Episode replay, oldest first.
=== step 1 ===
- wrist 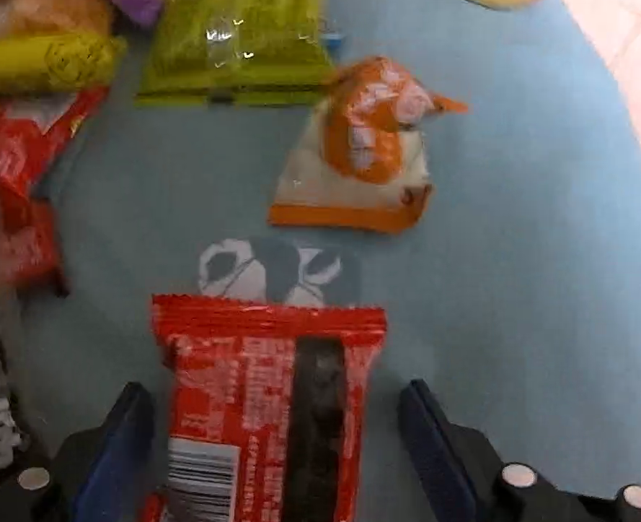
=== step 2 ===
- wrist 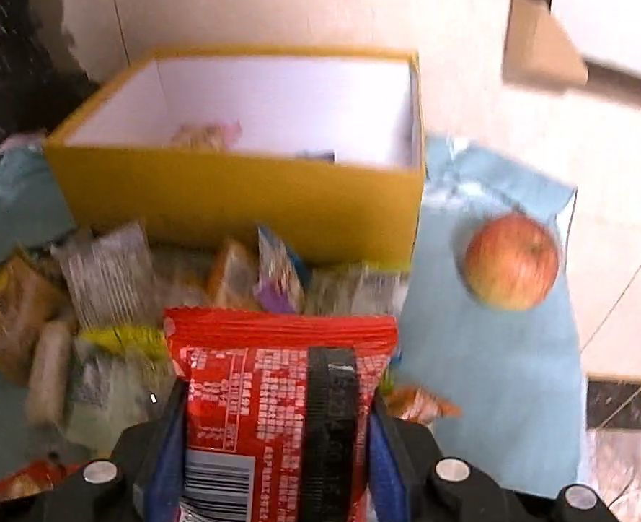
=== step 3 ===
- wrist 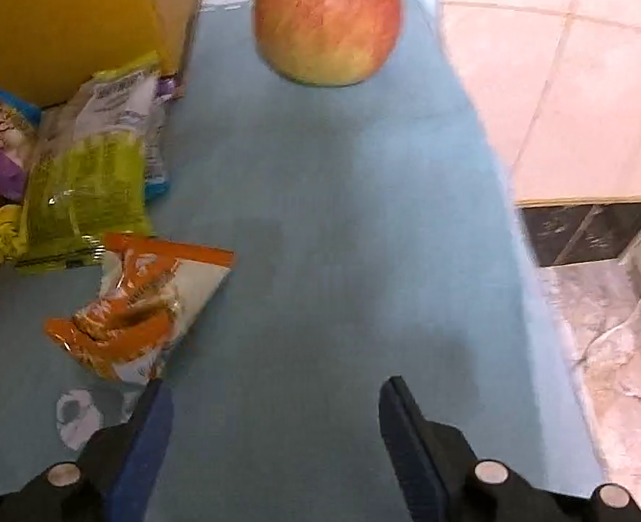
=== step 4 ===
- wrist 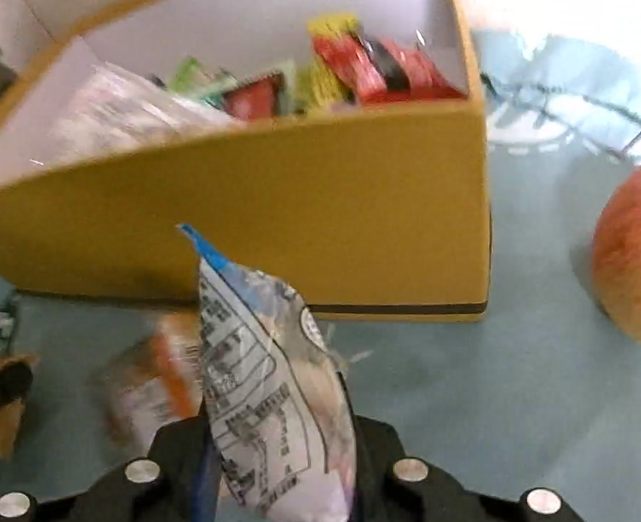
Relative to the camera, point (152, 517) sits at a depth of 64 mm.
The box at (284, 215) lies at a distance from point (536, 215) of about 145 mm.
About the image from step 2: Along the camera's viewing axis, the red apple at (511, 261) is 311 mm out.
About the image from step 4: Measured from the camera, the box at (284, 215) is 156 mm away.
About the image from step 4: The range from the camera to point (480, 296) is 183 mm.
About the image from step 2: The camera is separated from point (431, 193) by 466 mm.
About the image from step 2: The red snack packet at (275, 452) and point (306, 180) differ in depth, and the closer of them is the red snack packet at (275, 452).
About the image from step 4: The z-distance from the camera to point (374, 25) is 302 mm.
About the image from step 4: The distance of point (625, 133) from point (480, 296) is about 159 mm.
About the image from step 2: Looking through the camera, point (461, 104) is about 491 mm away.
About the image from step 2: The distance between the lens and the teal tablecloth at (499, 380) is 307 mm.
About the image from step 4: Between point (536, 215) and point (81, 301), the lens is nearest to point (536, 215).
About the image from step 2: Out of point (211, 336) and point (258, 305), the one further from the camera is point (258, 305).
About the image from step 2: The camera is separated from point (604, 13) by 334 mm.
